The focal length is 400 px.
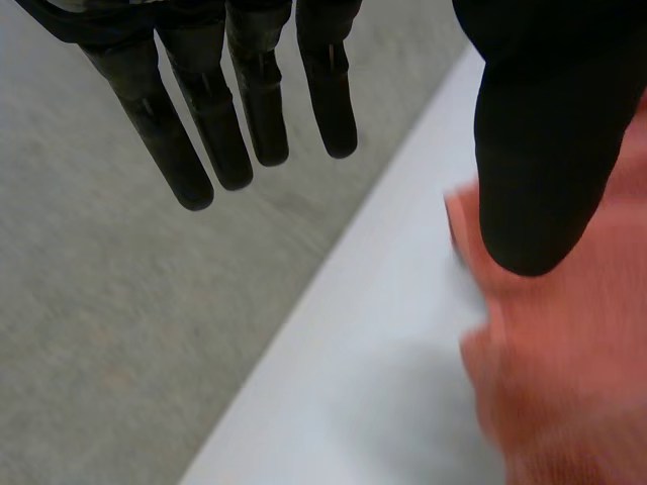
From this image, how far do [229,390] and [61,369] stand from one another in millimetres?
214

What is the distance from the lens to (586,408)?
16.9cm

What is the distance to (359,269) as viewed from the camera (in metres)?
0.521

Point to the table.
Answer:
(373,354)

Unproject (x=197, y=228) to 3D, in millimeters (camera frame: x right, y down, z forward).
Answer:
(-182, -24, 568)

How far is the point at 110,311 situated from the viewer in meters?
0.512

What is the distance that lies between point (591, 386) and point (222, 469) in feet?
1.356

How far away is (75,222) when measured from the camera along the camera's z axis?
503 millimetres

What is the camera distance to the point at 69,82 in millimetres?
513

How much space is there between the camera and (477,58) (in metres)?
0.721

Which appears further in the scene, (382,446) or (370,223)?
(370,223)

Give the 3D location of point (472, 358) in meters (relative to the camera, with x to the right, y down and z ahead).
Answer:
(0.091, 0.069, 0.243)

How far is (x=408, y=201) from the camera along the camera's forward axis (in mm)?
531

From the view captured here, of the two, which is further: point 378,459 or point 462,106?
point 462,106

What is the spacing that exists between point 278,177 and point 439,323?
0.387 m

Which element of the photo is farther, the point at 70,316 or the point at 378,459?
the point at 70,316

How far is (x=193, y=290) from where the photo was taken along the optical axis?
558 millimetres

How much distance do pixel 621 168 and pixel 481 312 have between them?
0.128 metres
